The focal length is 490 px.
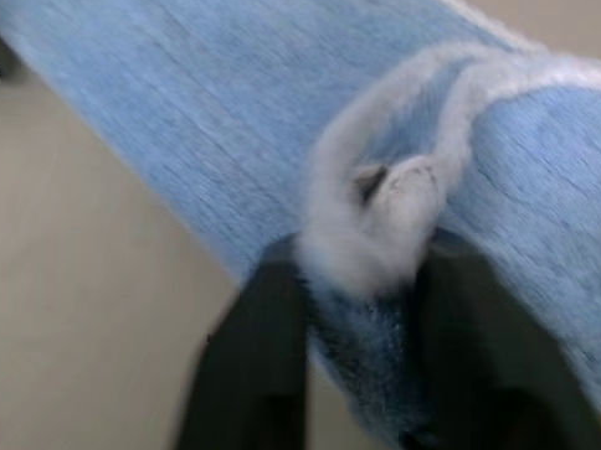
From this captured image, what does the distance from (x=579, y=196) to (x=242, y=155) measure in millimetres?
75

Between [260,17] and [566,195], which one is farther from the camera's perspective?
[260,17]

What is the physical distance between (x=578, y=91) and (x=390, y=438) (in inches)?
3.36

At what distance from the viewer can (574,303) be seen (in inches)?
3.44

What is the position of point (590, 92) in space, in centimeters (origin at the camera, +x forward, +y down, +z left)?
(10.7, -3.0, -6.6)

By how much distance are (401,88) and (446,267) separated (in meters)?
0.053

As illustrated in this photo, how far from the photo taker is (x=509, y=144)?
0.102 m

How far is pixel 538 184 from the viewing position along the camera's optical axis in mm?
99

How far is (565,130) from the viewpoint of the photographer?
104mm

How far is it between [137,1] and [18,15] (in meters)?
0.043

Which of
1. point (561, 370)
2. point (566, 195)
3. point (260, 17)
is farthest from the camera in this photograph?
point (260, 17)

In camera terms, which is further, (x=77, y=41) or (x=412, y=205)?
(x=77, y=41)

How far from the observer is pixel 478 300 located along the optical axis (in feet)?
0.218

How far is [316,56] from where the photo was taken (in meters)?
0.130

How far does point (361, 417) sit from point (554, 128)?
73 millimetres

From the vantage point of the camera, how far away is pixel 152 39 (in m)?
0.144

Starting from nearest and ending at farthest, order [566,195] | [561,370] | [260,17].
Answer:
[561,370], [566,195], [260,17]

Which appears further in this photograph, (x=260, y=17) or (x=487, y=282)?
(x=260, y=17)

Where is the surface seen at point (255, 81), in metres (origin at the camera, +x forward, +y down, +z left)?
(0.129, -0.038, 0.012)

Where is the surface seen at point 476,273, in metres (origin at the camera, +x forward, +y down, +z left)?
(0.069, 0.007, -0.025)

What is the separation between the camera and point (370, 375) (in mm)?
79

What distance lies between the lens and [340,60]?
127 millimetres

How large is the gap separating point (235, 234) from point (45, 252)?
6.8cm
